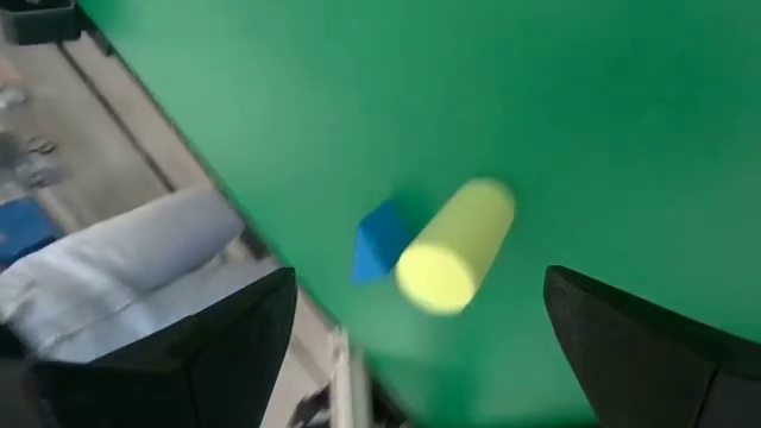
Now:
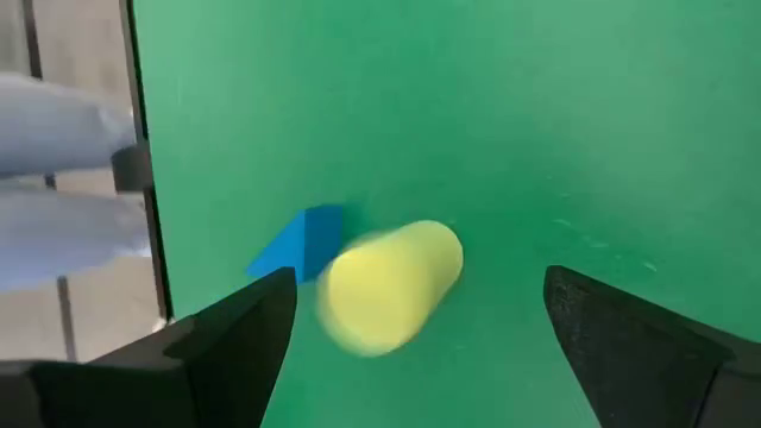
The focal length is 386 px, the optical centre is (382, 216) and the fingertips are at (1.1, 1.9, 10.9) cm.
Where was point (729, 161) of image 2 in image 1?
out of view
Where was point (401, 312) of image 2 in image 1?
[464, 277]
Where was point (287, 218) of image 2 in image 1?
[355, 225]
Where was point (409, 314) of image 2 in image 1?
[471, 275]
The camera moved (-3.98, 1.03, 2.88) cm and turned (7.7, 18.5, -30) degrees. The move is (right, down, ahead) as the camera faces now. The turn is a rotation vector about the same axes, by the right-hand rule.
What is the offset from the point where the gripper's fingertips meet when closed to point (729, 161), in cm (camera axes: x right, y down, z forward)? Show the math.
In image 1: out of view, so can't triangulate
Depth by eye ≈ 11.7 cm
Right of the camera ≈ 10.7 cm
Down from the camera ≈ -1.7 cm
Offset = (right, down, depth) - fingertips = (10.7, -1.7, 11.7) - (1.1, 1.9, 10.9) = (9.6, -3.6, 0.8) cm
If I closed now, would that point be between the fingertips? no
